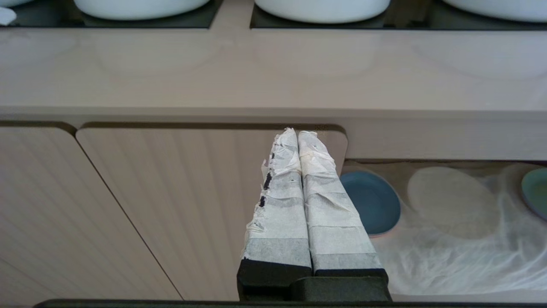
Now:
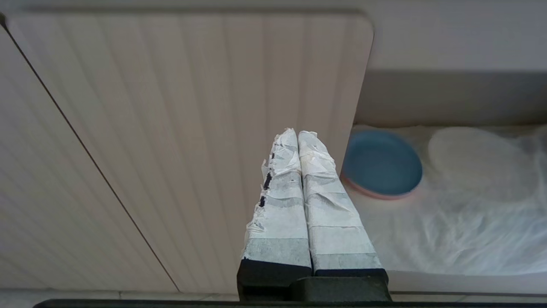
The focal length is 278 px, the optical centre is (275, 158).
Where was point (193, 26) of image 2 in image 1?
[214, 139]
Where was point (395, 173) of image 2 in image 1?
[377, 212]
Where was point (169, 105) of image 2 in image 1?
[193, 184]
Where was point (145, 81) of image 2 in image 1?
[176, 170]
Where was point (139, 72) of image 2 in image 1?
[171, 164]
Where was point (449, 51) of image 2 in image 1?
[405, 151]
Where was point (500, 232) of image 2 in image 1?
[466, 264]
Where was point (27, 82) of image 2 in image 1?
[85, 169]
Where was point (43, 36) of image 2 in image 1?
[102, 143]
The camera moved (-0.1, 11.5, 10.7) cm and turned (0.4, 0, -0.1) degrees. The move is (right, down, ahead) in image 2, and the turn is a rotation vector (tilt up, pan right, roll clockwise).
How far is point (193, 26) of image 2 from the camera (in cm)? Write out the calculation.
In image 1: (214, 139)
Lens distortion: small
Corrected for the turn = (214, 139) rotated by (-0.4, 0, 0.1) degrees = (214, 141)
Shift in y = 141 - 26 = 115 px
Pixels from centre = 141 - 158 = -17 px
Depth = (focal length * move down - pixels from centre * move ahead) / shift = (278 * 11.5 - (-17) * 10.7) / 115 = (3197 - (-181.9)) / 115 = 3378.9 / 115 = 29.4 cm
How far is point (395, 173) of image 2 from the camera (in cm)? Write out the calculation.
In image 1: (377, 212)
Lens distortion: small
Corrected for the turn = (377, 212) rotated by (-0.4, 0, 0.1) degrees = (377, 214)
Shift in y = 214 - 173 = 41 px
Pixels from centre = 214 - 158 = 56 px
Depth = (focal length * move down - pixels from centre * move ahead) / shift = (278 * 11.5 - 56 * 10.7) / 41 = (3197 - 599.2) / 41 = 2597.8 / 41 = 63.4 cm
